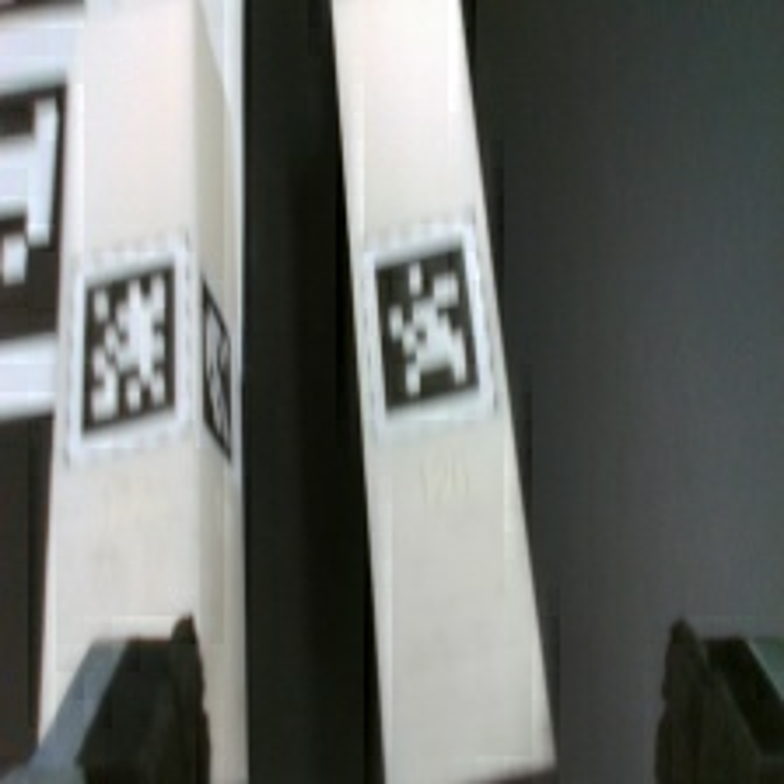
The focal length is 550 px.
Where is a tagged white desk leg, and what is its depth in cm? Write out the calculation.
Pixel: (463, 694)
Opposite edges: (363, 395), (506, 381)
Size in pixels = √((506 - 363)² + (395 - 381)²) = 144 px
Real size ≈ 2.9 cm
Depth = focal length × real size / size in pixels = 550 × 2.9 / 144 = 11.1 cm
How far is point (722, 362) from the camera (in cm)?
14.6
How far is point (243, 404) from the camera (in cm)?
14.7
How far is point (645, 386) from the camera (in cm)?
14.5
